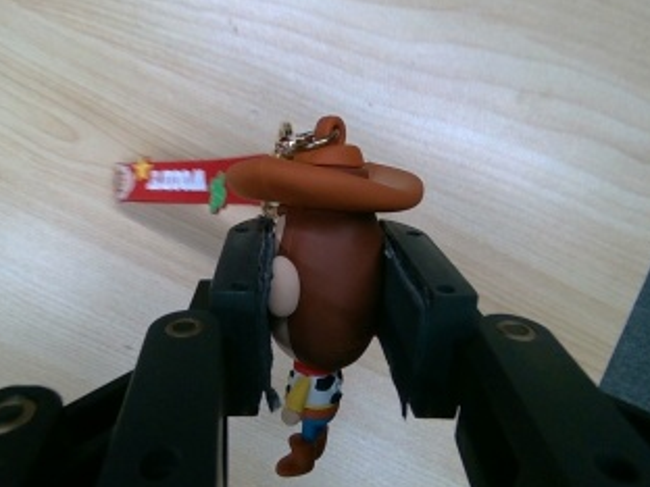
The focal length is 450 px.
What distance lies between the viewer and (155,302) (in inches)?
8.23

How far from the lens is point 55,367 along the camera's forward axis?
0.205 metres

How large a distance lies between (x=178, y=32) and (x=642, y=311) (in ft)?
3.141

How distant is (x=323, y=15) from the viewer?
0.217m

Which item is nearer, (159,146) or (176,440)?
(176,440)

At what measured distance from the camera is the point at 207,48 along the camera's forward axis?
212 millimetres

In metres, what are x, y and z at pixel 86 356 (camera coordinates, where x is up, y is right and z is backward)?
(-0.054, -0.114, -0.206)

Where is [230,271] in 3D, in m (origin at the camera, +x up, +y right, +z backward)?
(-0.005, -0.018, -0.082)

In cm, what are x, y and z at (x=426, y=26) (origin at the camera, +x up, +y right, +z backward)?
(10.4, 4.8, -22.1)

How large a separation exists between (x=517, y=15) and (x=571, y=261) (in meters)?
0.121

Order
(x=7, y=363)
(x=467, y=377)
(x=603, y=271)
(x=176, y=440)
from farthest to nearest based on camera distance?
(x=603, y=271) → (x=7, y=363) → (x=467, y=377) → (x=176, y=440)

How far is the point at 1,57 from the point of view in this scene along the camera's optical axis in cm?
20.4

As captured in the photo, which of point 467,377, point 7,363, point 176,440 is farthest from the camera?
point 7,363

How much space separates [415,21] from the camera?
0.220 m

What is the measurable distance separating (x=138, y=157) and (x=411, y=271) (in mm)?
168

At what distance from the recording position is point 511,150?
0.223 meters

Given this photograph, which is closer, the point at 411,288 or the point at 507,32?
the point at 411,288

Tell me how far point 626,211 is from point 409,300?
0.633 ft

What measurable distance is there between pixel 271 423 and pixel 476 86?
188 mm

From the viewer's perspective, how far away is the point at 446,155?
0.725 ft

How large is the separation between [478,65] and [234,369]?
0.200 m

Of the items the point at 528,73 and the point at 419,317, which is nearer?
the point at 419,317

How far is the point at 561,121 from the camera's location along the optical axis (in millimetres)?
226
